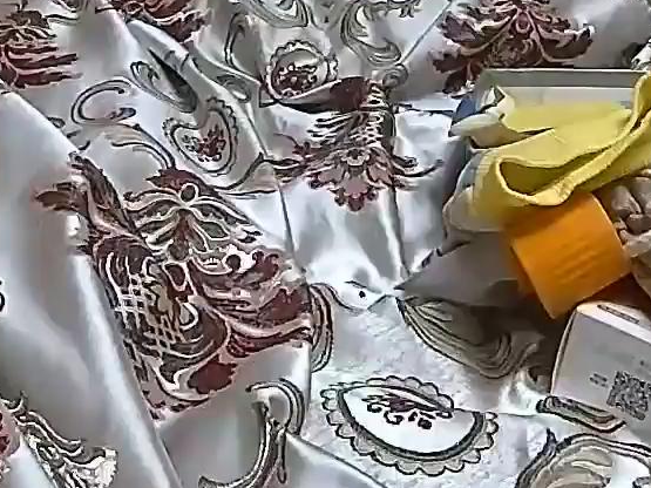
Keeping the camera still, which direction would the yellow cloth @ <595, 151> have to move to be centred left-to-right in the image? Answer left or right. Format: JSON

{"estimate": "left"}

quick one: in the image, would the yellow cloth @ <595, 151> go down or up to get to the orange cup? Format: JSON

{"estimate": "down"}

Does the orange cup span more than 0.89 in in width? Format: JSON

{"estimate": true}

